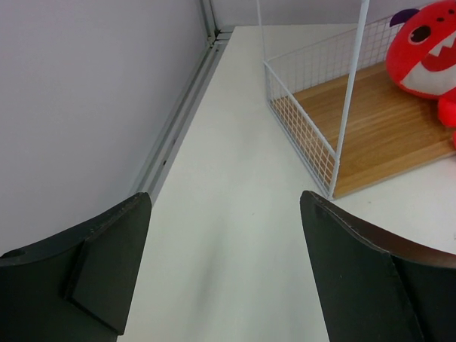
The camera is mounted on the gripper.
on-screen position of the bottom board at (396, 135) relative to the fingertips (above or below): above
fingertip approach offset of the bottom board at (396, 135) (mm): 192
